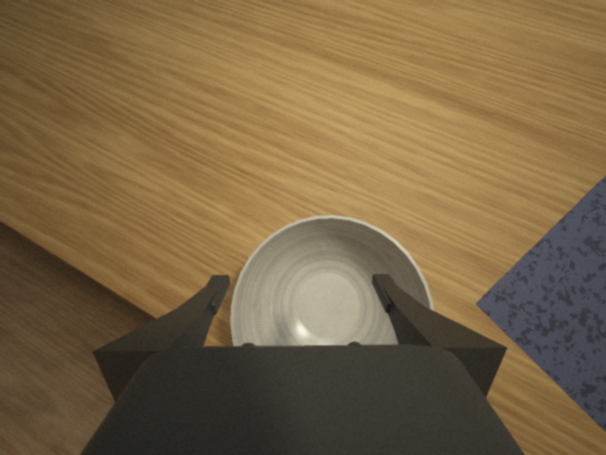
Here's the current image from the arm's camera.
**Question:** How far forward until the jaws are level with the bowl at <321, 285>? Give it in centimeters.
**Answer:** 13.1 cm.

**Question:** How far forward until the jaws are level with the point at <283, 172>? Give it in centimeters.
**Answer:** 22.7 cm.

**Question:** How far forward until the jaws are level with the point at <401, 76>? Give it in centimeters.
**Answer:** 29.9 cm.

